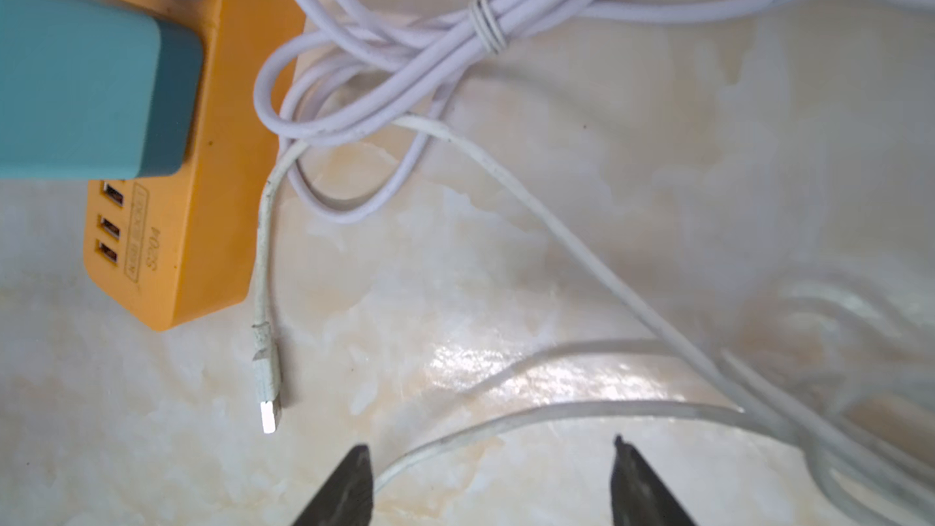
Suppose both were swapped for identical balls at the same spots. Which ball would appear larger, the teal adapter or the orange plastic power strip? Answer in JSON.
=> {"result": "the teal adapter"}
In OpenGL-style texture coordinates with v = 0 at the bottom of the image, which has the greater v, the orange plastic power strip or the teal adapter? Answer in JSON.
=> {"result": "the teal adapter"}
Left or right: which direction should I push the orange plastic power strip to widen its gap from the photo's centre line? Answer in JSON.
=> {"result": "left"}
If you moved straight from the lens to each object at the same pace, which trip, to the teal adapter or the orange plastic power strip, would be slower? Answer in JSON.
=> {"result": "the orange plastic power strip"}
Trimming one side off the image so that the orange plastic power strip stays in, which side goes, the right or left? Answer in JSON.
=> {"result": "right"}
Say someone nudges the teal adapter straight toward the middle of the picture. Would it slide right or left? Answer in JSON.
=> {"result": "right"}
